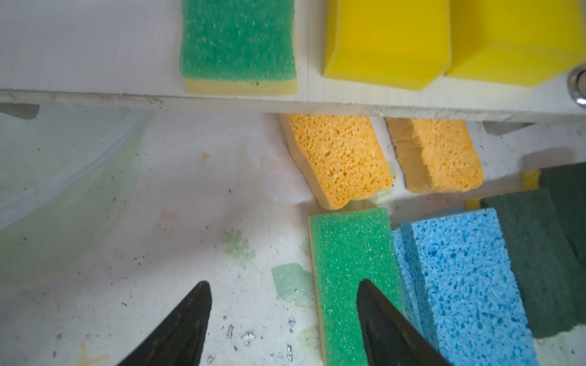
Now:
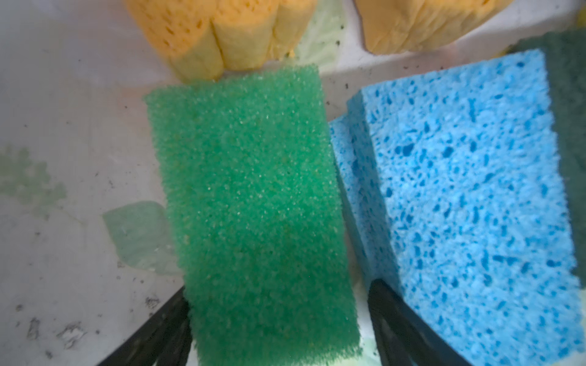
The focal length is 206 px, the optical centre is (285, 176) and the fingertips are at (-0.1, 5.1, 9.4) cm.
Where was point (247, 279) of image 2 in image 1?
[352, 314]
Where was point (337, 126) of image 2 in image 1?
[396, 234]
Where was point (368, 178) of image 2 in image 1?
[414, 264]
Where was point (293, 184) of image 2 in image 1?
[376, 265]
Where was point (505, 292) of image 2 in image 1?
[490, 334]
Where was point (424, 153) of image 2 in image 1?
[442, 255]
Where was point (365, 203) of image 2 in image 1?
[411, 277]
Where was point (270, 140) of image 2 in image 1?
[365, 242]
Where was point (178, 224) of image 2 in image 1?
[322, 281]
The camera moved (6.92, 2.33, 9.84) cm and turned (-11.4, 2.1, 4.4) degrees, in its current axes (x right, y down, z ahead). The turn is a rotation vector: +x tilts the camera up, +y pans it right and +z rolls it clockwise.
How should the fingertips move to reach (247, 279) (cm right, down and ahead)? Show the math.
In image 1: (352, 314)
Lens distortion: small
Corrected for the turn = (352, 314) rotated by (11.4, -2.1, -4.4) degrees = (345, 255)
Shift in x = 345 - 247 = 98 px
Pixels from centre = 345 - 285 = 60 px
Depth = (focal length × move right - pixels from centre × move ahead) / shift = (206 × 6.92 - 60 × 9.84) / 98 = (1425.52 - 590.4) / 98 = 835.12 / 98 = 8.5 cm
Right of the camera ≈ -1.6 cm
Down from the camera ≈ 4.0 cm
From the fingertips = (right, down, depth) - fingertips = (-1.6, 4.0, 8.5) - (-0.1, 5.1, 9.4) = (-1.5, -1.1, -0.9) cm
Between the fingers? maybe
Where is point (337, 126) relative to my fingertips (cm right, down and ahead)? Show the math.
In image 1: (396, 234)
Lens distortion: small, but non-square pixels can throw off triangulation
Estimated depth ≈ 8.8 cm
Right of the camera ≈ 2.2 cm
Down from the camera ≈ -2.0 cm
From the fingertips = (right, down, depth) - fingertips = (2.2, -2.0, 8.8) - (-0.1, 5.1, 9.4) = (2.3, -7.1, -0.6) cm
Between the fingers? no
